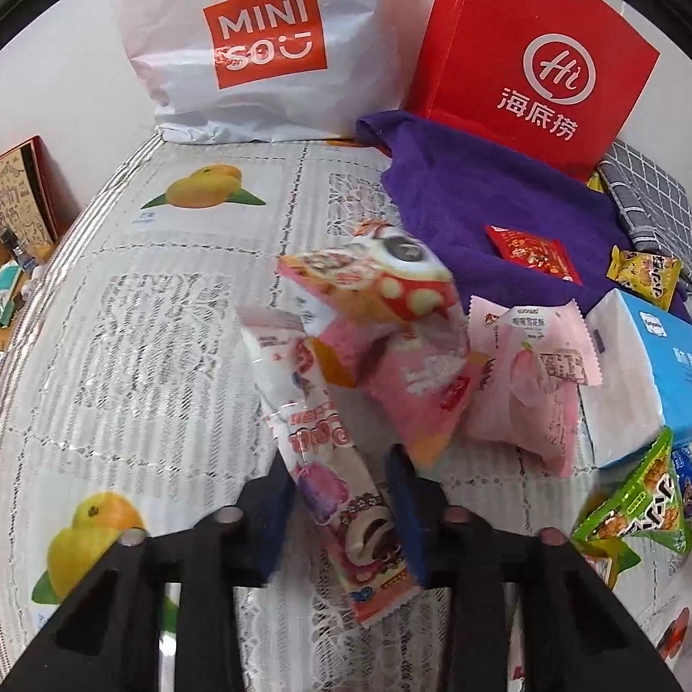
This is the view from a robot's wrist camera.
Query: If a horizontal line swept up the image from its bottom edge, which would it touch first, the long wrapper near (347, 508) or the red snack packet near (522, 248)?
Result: The long wrapper.
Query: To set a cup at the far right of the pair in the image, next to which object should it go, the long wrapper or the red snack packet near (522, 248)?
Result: The red snack packet.
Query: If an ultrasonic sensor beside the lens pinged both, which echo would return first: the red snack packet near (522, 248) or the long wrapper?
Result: The long wrapper.
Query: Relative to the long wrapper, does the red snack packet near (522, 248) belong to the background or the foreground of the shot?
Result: The background.
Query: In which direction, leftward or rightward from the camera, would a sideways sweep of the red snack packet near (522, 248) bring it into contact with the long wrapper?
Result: Leftward.
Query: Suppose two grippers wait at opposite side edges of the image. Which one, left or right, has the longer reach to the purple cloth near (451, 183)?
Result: Left.
